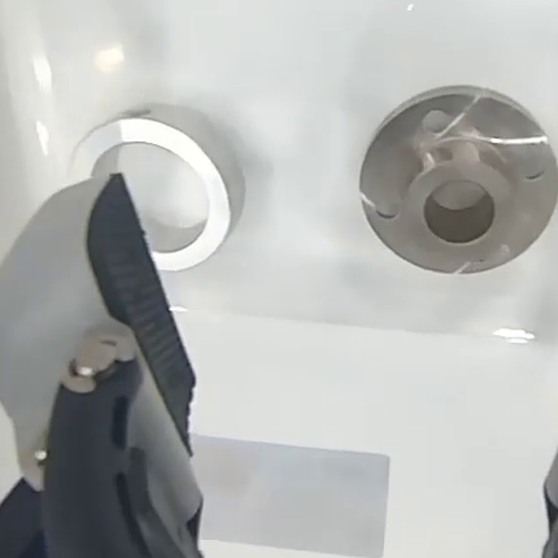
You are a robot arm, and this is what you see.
- i need the depth for the flanged metal hub
Answer in inches.
= 7.2
- Can you estimate how wide the flanged metal hub actually is? Answer in inches.
= 2.2
